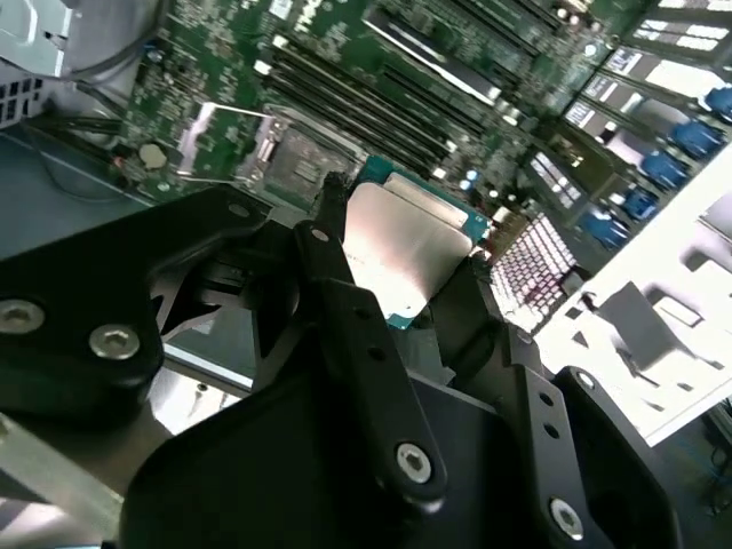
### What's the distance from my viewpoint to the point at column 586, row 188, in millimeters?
The camera is 266 millimeters from the point at column 586, row 188.

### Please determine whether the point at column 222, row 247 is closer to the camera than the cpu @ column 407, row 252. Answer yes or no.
yes

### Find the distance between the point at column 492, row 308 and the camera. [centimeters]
13.1 centimeters or so.

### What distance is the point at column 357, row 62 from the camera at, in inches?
Estimated at 12.7 inches.

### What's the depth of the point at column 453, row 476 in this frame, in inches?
Roughly 2.7 inches.

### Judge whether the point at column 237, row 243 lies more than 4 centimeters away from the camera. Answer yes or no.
yes

